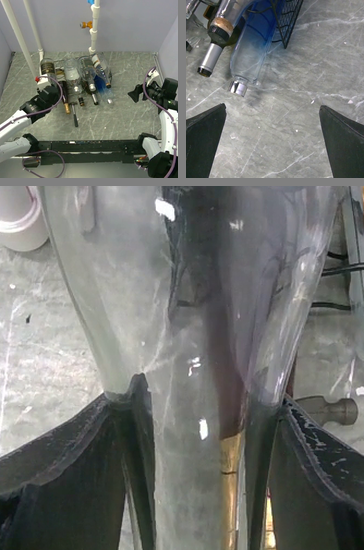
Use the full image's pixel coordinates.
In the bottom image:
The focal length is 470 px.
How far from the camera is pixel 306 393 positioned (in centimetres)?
31.3

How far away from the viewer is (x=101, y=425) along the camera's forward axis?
0.354ft

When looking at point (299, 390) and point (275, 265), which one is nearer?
point (275, 265)

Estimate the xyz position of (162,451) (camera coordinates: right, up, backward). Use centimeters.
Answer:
(-0.4, -1.9, -11.1)

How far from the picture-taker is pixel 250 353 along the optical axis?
0.103 metres

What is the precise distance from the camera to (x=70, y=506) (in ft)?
0.274

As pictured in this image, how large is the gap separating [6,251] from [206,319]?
0.237 meters

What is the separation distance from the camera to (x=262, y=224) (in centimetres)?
9.5

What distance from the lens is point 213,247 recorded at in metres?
0.095

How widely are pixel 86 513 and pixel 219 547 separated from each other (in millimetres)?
36

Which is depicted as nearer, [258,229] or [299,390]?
[258,229]

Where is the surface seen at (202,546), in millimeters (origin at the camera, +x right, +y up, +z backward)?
(5, -42, -113)

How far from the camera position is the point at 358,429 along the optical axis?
1.036 ft

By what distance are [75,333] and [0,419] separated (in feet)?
0.220

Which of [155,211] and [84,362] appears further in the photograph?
[84,362]

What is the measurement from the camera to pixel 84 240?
0.105 meters

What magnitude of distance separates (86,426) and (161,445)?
18 mm

